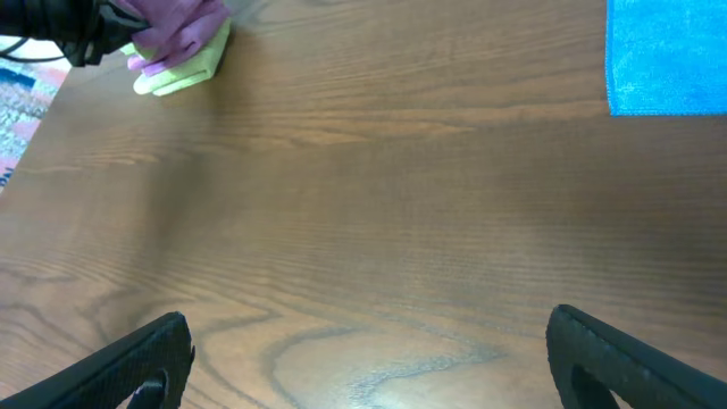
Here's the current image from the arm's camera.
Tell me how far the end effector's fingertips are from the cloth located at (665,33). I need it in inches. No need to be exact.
approximately 13 inches

